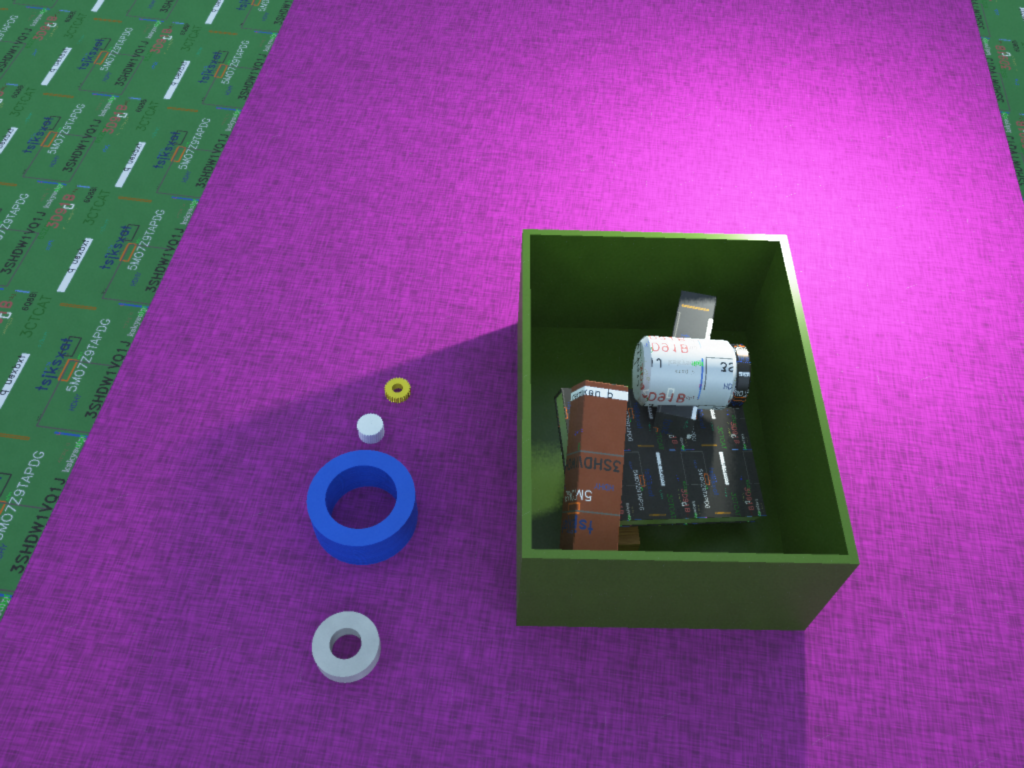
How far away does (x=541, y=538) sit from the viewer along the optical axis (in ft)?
3.283

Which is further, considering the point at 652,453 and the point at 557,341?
the point at 557,341

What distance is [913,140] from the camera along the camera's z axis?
1.398 m

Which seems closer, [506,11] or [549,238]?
[549,238]

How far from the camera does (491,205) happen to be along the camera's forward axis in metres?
1.294

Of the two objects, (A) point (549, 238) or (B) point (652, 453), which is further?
(A) point (549, 238)

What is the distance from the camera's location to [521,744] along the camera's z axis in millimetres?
880

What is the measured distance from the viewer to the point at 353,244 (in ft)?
4.084

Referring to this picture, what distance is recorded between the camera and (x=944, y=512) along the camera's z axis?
3.397 feet

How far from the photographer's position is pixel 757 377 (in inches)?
43.85

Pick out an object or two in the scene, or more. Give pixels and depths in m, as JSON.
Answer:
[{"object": "gear", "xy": [396, 385], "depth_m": 1.107}, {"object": "cap", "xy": [370, 428], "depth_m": 1.056}]

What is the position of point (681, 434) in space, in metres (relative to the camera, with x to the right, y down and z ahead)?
(0.180, 0.054, 0.971)

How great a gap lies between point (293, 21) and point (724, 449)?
1046 mm

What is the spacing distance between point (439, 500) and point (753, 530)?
350 mm

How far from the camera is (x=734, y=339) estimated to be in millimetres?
1165

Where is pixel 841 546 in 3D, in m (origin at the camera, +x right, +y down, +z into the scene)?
(0.300, 0.148, 0.834)

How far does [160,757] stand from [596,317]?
0.682 metres

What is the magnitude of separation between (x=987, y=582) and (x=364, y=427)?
70.6 centimetres
